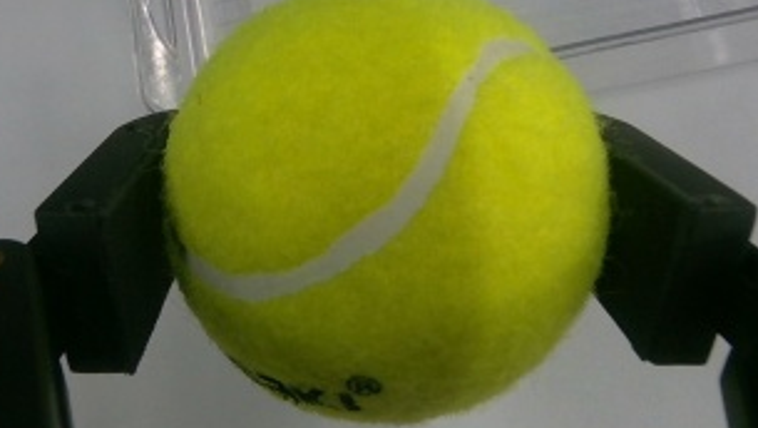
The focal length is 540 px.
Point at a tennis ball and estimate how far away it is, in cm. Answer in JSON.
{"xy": [386, 170], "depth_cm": 6.4}
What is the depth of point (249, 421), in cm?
20.4
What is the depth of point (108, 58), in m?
0.23
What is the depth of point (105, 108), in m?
0.23
